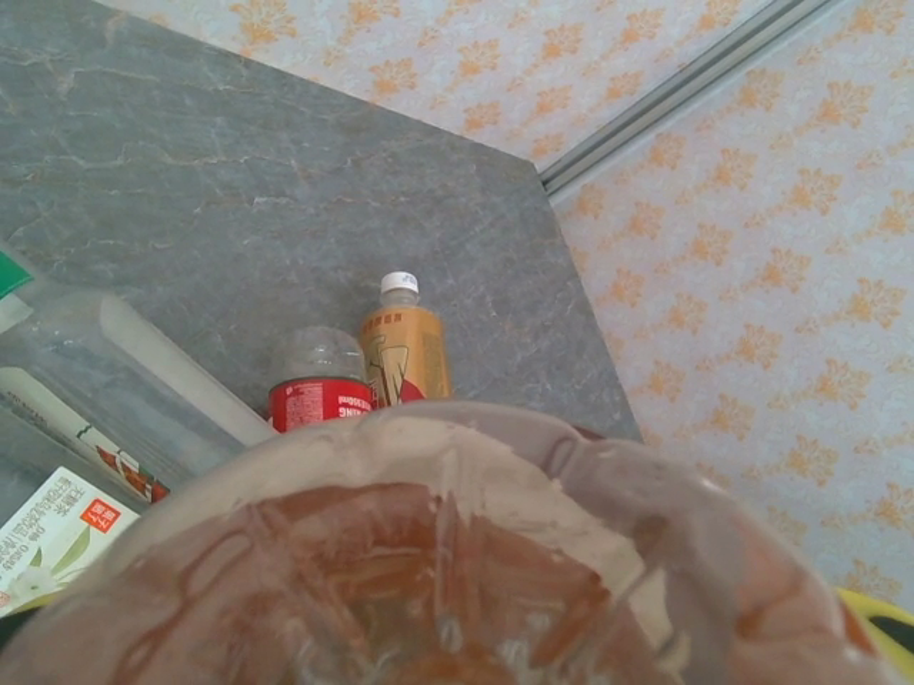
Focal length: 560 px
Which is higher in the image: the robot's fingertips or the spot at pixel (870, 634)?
The robot's fingertips.
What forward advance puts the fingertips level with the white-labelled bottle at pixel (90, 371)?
Approximately 0.152 metres.
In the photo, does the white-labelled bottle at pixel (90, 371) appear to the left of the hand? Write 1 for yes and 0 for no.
1
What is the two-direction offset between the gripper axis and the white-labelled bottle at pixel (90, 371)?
Left by 0.168 metres / down by 0.051 metres.
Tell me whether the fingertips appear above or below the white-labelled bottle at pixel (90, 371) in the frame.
Below.
